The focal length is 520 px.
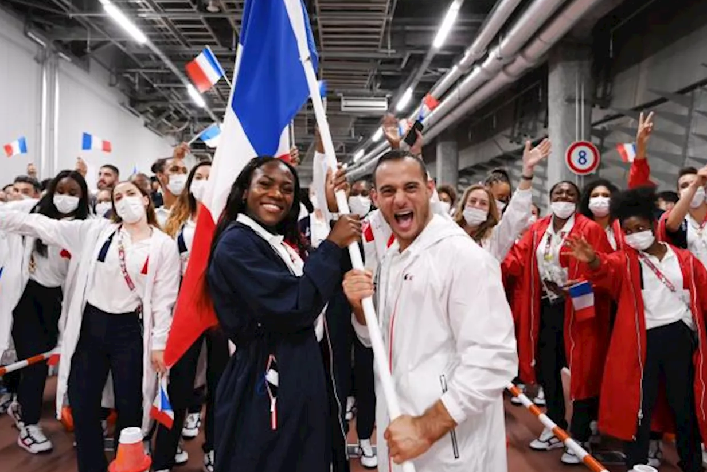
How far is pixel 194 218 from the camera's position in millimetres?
3387

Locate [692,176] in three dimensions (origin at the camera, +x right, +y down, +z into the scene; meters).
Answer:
(2.42, -0.43, 3.70)

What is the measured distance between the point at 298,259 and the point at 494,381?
844mm

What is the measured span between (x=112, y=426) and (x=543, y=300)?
3435mm

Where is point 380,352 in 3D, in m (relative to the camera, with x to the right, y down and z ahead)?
(0.08, 0.35, 1.54)

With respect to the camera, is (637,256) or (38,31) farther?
(38,31)

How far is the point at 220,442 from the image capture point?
1661mm

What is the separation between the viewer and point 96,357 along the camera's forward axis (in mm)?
2800

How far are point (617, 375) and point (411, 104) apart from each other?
10.6 meters

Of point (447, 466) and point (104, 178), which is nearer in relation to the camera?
point (447, 466)

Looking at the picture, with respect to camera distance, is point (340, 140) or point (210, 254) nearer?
point (210, 254)

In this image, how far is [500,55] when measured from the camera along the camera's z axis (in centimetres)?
737

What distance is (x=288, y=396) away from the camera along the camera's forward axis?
1.64 m

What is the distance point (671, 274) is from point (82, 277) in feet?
11.0

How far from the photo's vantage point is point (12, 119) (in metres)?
7.74

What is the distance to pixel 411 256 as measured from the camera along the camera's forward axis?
1643mm

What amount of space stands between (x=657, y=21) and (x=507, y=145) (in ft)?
17.0

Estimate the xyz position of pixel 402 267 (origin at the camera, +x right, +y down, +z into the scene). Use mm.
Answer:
(159, 101, 1669)

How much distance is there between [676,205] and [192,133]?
49.3ft

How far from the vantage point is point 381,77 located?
1151 cm

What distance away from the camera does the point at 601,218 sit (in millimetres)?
3940

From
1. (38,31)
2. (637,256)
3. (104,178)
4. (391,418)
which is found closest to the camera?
(391,418)

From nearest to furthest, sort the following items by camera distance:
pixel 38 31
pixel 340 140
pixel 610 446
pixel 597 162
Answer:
pixel 610 446 → pixel 597 162 → pixel 38 31 → pixel 340 140
